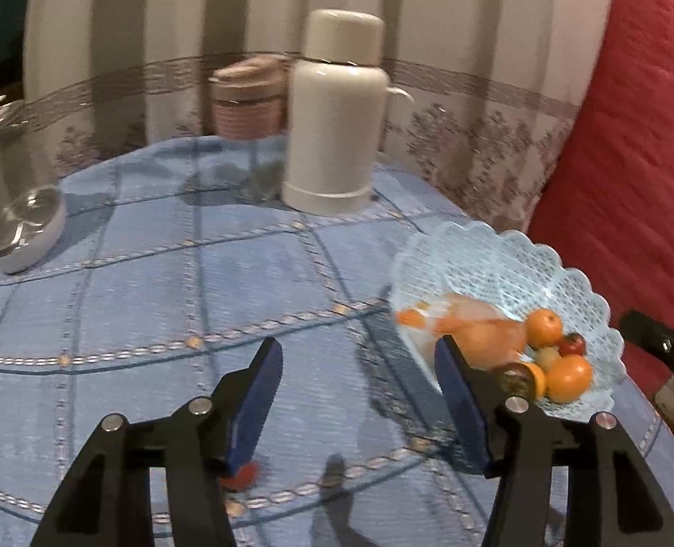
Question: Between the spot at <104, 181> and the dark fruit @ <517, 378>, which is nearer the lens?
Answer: The dark fruit @ <517, 378>, I think.

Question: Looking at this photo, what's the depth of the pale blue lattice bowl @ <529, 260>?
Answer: About 28.9cm from the camera.

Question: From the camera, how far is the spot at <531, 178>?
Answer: Approximately 80.5cm.

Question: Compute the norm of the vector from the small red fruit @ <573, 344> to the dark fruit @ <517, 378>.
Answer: About 9.9cm, straight-line.

